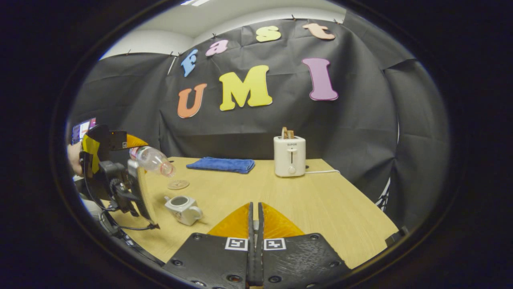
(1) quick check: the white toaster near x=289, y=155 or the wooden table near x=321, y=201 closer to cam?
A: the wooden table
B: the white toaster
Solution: A: the wooden table
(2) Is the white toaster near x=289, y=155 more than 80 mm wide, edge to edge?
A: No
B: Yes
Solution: B: Yes
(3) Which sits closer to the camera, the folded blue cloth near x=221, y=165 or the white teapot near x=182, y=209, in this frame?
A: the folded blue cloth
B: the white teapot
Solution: B: the white teapot
